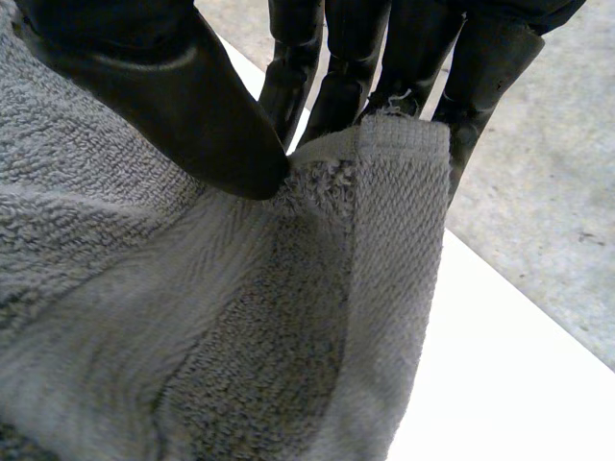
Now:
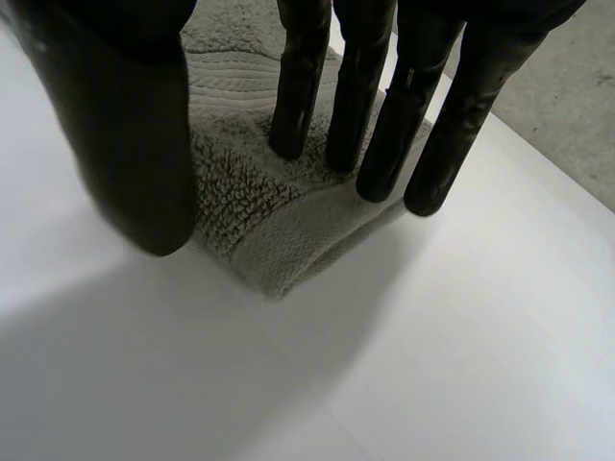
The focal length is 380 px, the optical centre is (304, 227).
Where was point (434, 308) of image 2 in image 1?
out of view
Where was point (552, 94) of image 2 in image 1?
[536, 244]
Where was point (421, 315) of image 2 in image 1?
out of view
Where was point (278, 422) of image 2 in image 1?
out of view
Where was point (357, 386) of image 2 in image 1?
out of view
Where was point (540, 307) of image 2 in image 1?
out of view
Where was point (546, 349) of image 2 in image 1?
out of view
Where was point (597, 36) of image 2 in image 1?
[574, 196]
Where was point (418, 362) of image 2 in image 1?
out of view
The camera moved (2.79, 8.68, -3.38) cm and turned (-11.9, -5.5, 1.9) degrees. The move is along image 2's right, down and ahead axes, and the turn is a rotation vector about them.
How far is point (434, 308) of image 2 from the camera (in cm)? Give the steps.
Match in image 1: out of view, so can't triangulate
Depth by eye ≈ 26.2 cm
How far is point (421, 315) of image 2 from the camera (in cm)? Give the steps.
Match in image 1: out of view, so can't triangulate
Depth by eye ≈ 25.4 cm
